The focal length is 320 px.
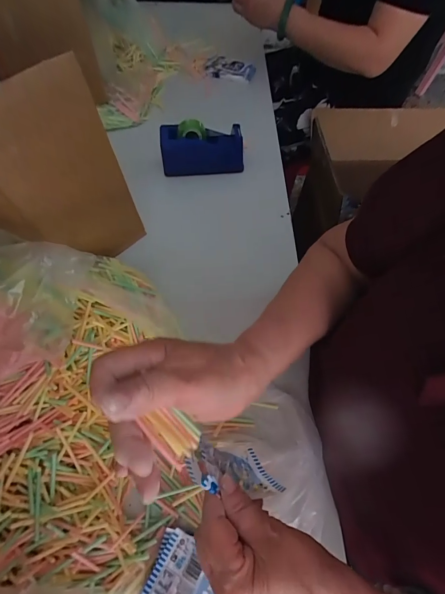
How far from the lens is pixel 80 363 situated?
38.0 cm

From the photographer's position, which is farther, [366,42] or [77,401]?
[366,42]

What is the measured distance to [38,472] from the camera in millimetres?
315

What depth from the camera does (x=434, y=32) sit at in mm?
687

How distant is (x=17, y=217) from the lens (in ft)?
1.137

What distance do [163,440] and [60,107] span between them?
0.993 feet

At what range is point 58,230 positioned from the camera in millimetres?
383

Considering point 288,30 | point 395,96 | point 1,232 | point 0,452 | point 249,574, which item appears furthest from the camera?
point 395,96

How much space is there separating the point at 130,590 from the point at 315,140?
76.7cm

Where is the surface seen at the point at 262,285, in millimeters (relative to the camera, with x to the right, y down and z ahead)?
(94, -27, 746)

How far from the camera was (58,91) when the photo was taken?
0.922 feet

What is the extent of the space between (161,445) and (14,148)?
294 millimetres

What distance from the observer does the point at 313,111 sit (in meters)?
0.787

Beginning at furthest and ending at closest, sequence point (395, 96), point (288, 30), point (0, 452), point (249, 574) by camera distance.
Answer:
point (395, 96), point (288, 30), point (0, 452), point (249, 574)

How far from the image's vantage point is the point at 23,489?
31.3 centimetres

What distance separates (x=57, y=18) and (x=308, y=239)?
694 millimetres

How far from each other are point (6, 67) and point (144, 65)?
289 millimetres

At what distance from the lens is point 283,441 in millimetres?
364

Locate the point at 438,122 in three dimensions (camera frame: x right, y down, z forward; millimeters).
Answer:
(531, -429, 777)

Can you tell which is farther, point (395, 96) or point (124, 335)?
point (395, 96)

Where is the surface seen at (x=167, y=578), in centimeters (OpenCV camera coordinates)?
(-5.2, 26.5, 29.9)

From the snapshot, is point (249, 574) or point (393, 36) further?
point (393, 36)

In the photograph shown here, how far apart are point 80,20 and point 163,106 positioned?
0.686ft
